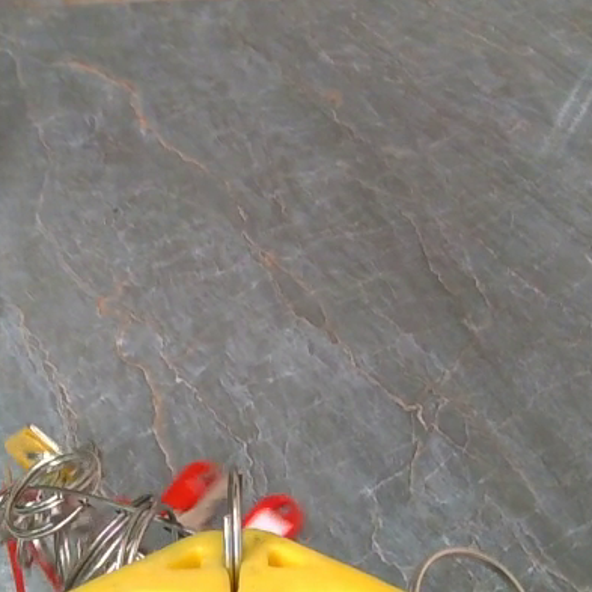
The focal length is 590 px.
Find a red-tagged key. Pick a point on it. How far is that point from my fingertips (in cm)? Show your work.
Where the fingertips would meet: at (241, 561), depth ≈ 9.3 cm
Red-tagged key: at (279, 514), depth ≈ 26.1 cm
Forward = object depth − fingertip depth = 26.1 − 9.3 = 16.8 cm
Right of the fingertips ≈ 1.7 cm
Down from the fingertips ≈ 4.2 cm
Total distance = √(forward² + right² + down²) = √(16.8² + 1.7² + 4.2²) = 17.4 cm
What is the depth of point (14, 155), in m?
0.404
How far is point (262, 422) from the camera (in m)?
0.292
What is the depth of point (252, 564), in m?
0.079
